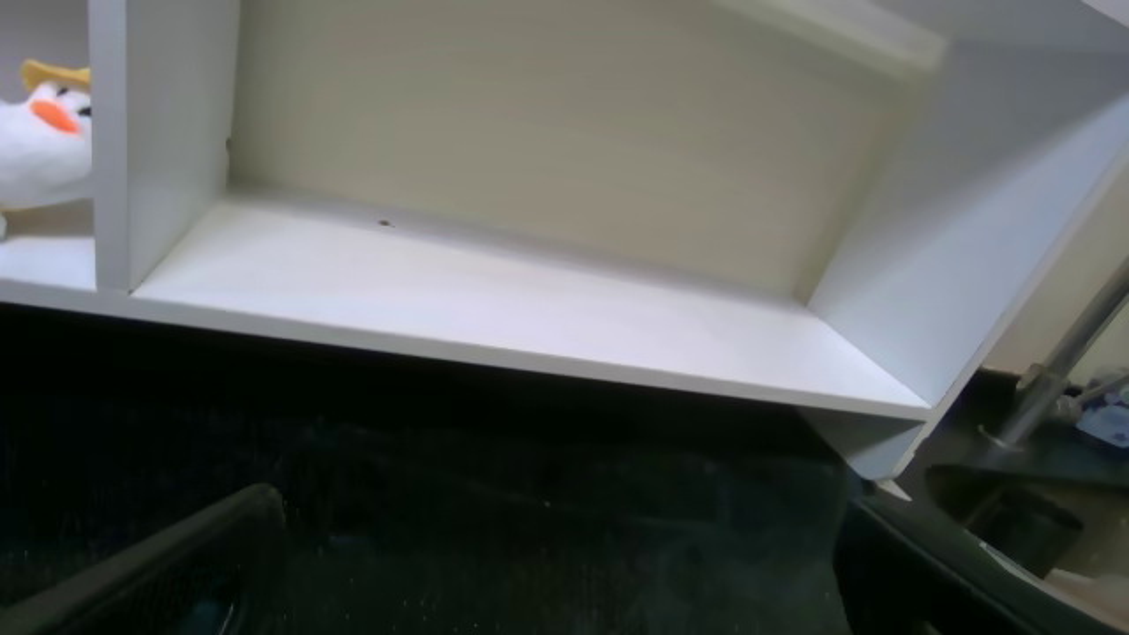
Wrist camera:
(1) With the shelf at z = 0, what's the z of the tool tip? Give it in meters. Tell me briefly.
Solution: I'd estimate 0.091 metres.
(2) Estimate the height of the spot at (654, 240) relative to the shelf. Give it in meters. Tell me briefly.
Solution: It's 0.023 metres up.
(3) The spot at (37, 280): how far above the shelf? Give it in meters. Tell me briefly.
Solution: It's 0.000 metres up.
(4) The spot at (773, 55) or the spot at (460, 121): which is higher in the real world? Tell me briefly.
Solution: It's the spot at (773, 55).
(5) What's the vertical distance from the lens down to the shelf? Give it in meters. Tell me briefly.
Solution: It's 0.158 metres up.
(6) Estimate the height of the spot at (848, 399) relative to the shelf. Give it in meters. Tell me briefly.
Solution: It's 0.000 metres up.
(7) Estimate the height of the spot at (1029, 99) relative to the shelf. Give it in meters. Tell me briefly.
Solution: Its height is 0.226 metres.
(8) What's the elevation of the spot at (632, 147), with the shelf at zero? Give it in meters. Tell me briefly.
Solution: Its height is 0.098 metres.
